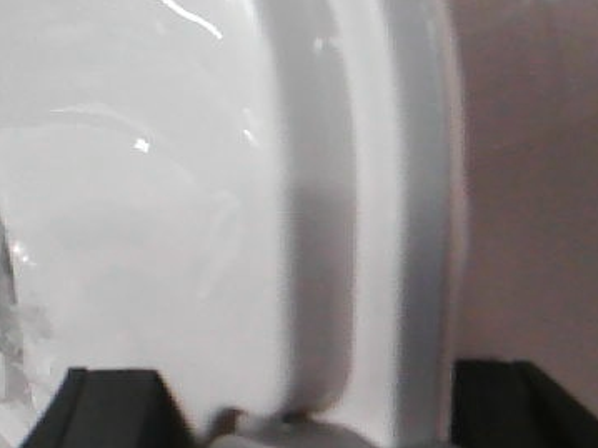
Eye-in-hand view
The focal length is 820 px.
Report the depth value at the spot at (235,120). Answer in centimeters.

about 10 centimeters

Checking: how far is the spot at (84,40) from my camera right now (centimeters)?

about 11 centimeters

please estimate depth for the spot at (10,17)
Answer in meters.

about 0.13 meters

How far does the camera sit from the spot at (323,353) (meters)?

about 0.10 meters

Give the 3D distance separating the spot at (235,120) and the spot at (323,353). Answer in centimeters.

about 3 centimeters

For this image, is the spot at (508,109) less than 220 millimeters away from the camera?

yes

